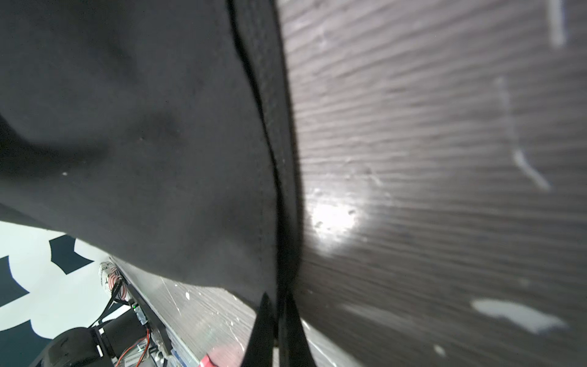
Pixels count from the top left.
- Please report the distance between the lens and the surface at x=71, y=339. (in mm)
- 343 mm
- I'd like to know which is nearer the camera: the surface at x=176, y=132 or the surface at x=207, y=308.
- the surface at x=176, y=132
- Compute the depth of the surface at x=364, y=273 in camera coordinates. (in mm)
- 67 mm
